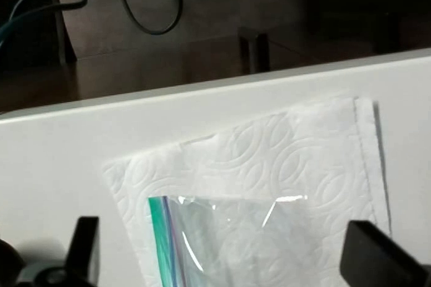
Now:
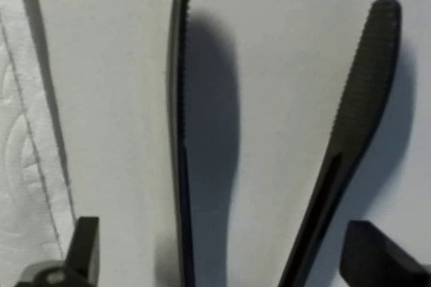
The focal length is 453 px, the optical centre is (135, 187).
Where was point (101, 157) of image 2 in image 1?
[412, 219]
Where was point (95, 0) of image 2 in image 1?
[415, 142]
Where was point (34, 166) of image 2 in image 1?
hidden
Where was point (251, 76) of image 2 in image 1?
out of view
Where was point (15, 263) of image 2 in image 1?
hidden
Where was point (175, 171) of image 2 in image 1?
out of view
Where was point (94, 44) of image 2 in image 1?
[413, 163]
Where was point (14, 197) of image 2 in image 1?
hidden
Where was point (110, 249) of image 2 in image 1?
hidden
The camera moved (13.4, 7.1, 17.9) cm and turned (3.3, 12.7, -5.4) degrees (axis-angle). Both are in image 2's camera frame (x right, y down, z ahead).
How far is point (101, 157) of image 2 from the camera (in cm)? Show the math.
In image 1: (412, 219)
Lens distortion: small
Corrected for the turn = (412, 219) rotated by (-3.3, -12.7, 5.4) degrees = (285, 260)
Shift in x = 285 - 101 = 184 px
Pixels from centre = 285 - 135 = 150 px
Depth = (focal length * move right - pixels from centre * move ahead) / shift = (453 * 13.4 - 150 * 17.9) / 184 = (6070.2 - 2685) / 184 = 3385.2 / 184 = 18.4 cm
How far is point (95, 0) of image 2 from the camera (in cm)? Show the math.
In image 1: (415, 142)
Lens distortion: small
Corrected for the turn = (415, 142) rotated by (-3.3, -12.7, 5.4) degrees = (292, 191)
Shift in x = 292 - 95 = 197 px
Pixels from centre = 292 - 135 = 157 px
Depth = (focal length * move right - pixels from centre * move ahead) / shift = (453 * 13.4 - 157 * 17.9) / 197 = (6070.2 - 2810.3) / 197 = 3259.9 / 197 = 16.5 cm
